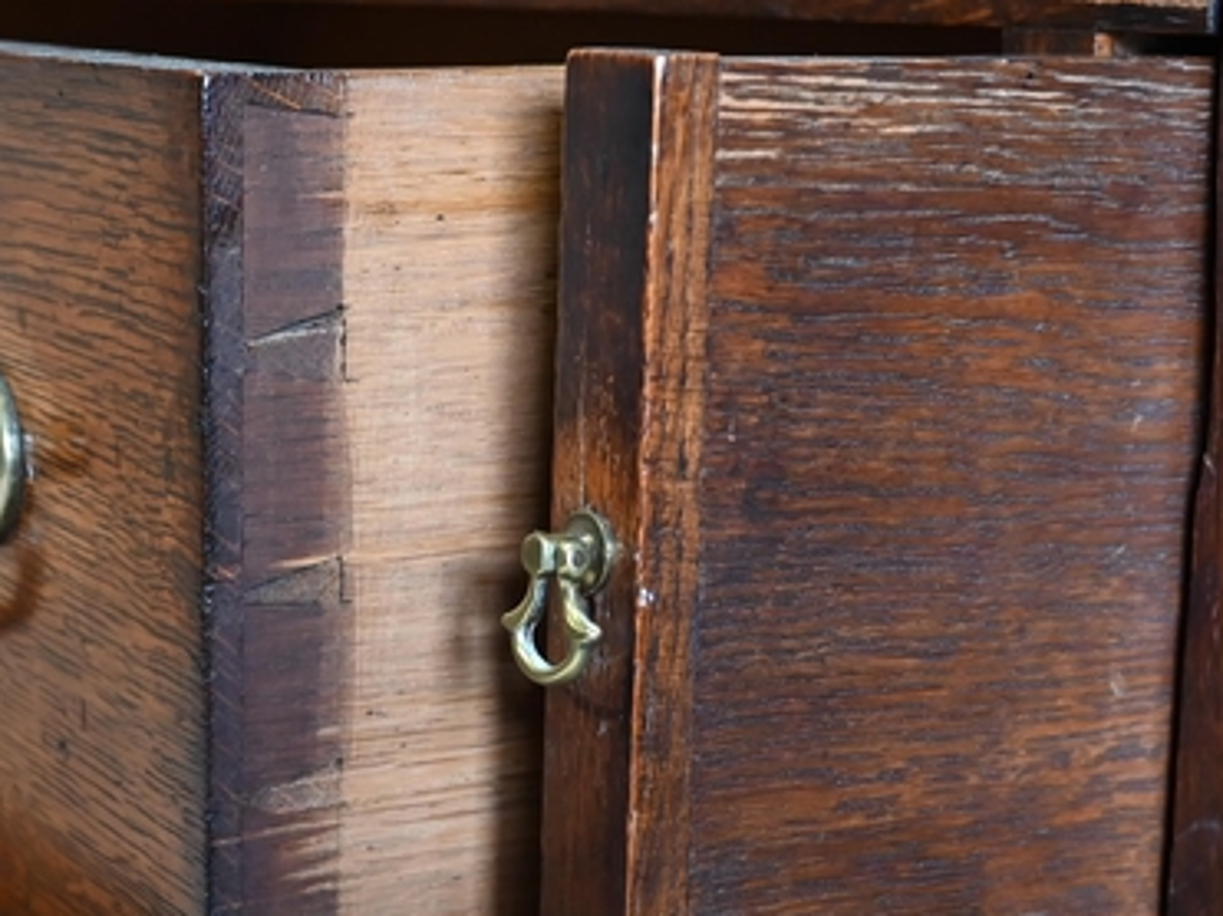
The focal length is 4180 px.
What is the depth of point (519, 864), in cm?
72.6
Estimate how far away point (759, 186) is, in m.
0.681
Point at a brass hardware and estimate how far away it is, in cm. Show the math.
Position in the image: (575, 584)
Edges: (535, 683), (588, 509)
Size in pixels = sqrt((588 - 535)**2 + (683 - 509)**2) = 182 px
Real size ~ 3.0 cm
Depth = focal length * real size / size in pixels = 4180 * 3.0 / 182 = 68.9 cm
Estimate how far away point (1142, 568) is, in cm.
76.3
